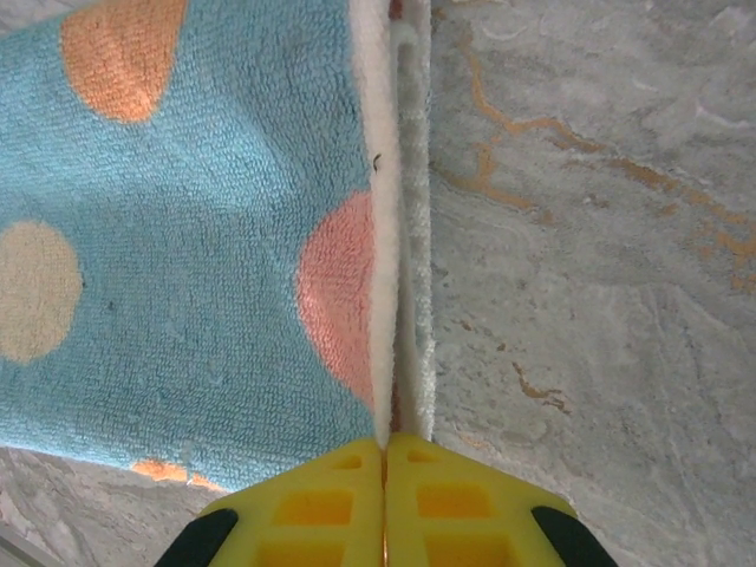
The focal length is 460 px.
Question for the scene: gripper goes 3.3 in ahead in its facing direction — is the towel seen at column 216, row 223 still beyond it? no
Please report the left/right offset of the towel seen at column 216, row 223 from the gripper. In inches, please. left: 1.6 in
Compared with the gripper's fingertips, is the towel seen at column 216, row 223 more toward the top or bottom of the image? top
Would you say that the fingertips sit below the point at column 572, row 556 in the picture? no
